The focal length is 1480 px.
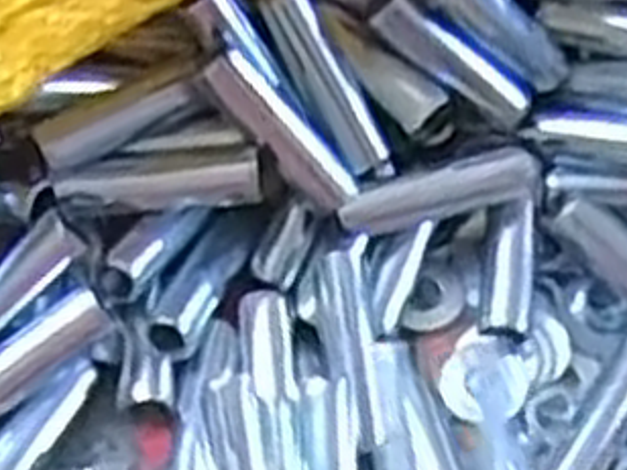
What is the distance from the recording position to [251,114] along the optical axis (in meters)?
0.311

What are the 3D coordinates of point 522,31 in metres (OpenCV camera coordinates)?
(0.045, -0.045, 0.332)

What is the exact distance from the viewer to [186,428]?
305 millimetres

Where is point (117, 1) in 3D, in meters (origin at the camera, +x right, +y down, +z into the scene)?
(-0.036, -0.042, 0.267)

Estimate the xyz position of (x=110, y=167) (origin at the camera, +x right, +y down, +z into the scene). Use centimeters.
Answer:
(-4.3, -1.4, 31.1)

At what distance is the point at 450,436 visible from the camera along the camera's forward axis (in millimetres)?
318

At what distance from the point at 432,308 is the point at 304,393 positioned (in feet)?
0.136

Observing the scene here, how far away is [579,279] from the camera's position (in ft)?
1.118

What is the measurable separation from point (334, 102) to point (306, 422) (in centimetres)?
6.9

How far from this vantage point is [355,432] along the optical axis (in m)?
0.306

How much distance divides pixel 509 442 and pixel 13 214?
11.6 centimetres

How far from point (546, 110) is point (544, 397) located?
65mm

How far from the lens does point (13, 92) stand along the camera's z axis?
271 mm

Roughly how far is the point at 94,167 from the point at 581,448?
0.382 feet

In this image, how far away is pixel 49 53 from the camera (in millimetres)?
269

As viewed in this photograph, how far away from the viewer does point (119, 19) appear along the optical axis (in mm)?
268

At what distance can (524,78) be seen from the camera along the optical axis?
0.336 meters
